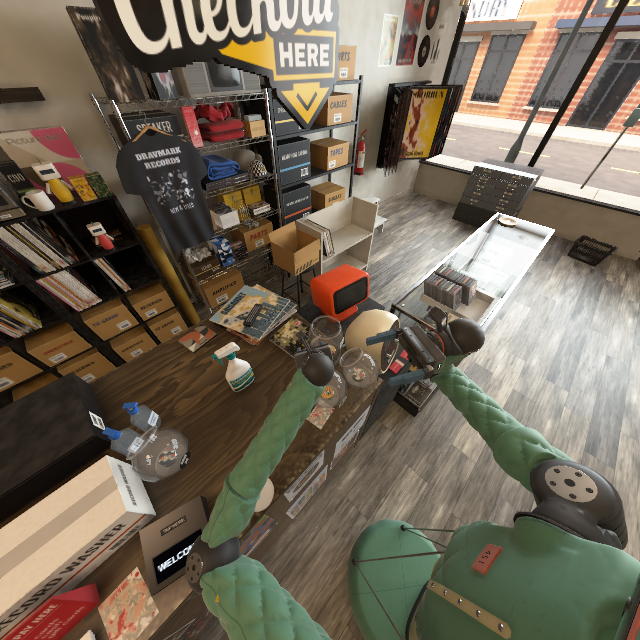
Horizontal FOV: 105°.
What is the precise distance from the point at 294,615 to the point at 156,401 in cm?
87.7

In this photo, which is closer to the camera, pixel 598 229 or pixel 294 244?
pixel 294 244

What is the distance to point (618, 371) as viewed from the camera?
2.272 metres

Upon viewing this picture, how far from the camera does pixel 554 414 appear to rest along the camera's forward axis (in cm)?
199.5

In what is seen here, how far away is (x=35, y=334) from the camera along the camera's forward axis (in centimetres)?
181.9

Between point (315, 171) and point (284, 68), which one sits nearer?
point (284, 68)

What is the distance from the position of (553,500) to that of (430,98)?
4875 mm

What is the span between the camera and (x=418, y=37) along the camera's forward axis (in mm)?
3170

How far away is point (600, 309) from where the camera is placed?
2829mm

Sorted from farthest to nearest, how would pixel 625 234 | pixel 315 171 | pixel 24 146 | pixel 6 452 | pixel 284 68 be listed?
1. pixel 625 234
2. pixel 315 171
3. pixel 24 146
4. pixel 6 452
5. pixel 284 68

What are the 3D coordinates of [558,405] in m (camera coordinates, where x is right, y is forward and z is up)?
(2.017, 2.047, -0.723)

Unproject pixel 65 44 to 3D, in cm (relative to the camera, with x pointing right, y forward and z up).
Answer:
(-146.7, 139.5, 158.8)

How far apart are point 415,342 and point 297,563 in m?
1.640

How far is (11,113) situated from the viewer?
1.389m

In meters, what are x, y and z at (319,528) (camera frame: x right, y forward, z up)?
(-0.003, 1.505, -1.297)

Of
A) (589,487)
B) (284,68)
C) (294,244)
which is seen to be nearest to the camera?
(589,487)

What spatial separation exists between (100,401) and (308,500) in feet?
4.145

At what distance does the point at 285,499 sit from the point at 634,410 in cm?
296.7

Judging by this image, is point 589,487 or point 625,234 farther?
point 625,234

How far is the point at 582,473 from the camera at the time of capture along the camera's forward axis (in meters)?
0.499

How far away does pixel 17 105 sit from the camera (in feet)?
4.558

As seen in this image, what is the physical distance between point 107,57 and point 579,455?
3898 mm

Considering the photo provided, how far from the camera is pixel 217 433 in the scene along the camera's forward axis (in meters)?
0.932
